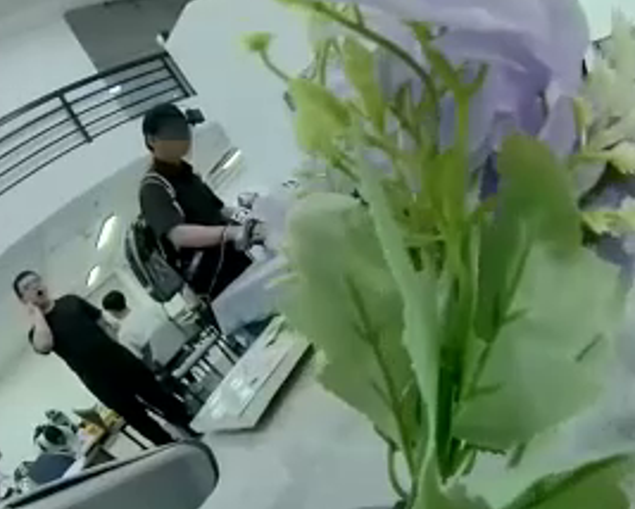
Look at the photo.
Prompt: Estimate depth: the point at (165,365). A rough figure will do. Use a full sentence.
Response: The point at (165,365) has a depth from the camera of 2.8 meters.

Prompt: Say how far the point at (165,365) is from the point at (255,120). A rough figure will do. Use a full sentence.
Response: The real-world distance between the point at (165,365) and the point at (255,120) is approximately 2.9 meters.

Prompt: camera to the point at (355,498) distance pls
A rough figure will do. Tell me briefly.
Response: The scene depth at the point at (355,498) is 0.2 meters.

Prompt: Is the camera more than 7 meters away from the point at (260,20)? Yes or no?
Response: no

Prompt: How much distance separates the camera from the point at (281,405)? A rough figure will do. Use a full sentence.
Response: Relative to the camera, the point at (281,405) sits at a depth of 0.4 meters.

Prompt: Guess how far the point at (350,481) is from the lens. A rough figure will do. Use a full sentence.
Response: Seen from the camera, the point at (350,481) lies at a depth of 0.2 meters.

Prompt: Estimate the distance between the camera and the point at (241,300). A rough figure will do. Use a full sentence.
Response: The estimated depth of the point at (241,300) from the camera is 1.5 meters.

Prompt: The point at (255,120): less than 2 meters from camera? Yes or no?
Response: no

